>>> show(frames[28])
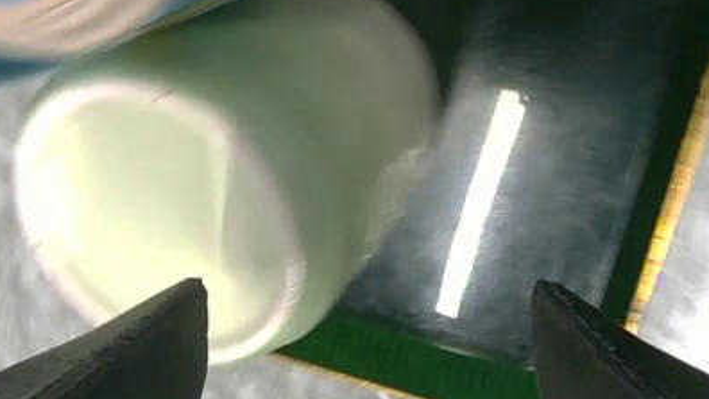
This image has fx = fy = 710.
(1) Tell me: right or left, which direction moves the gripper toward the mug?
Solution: Left
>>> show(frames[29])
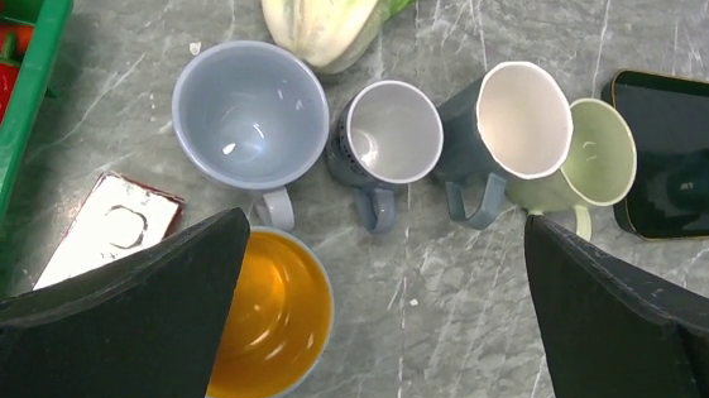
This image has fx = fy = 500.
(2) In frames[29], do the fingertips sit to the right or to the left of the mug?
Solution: Right
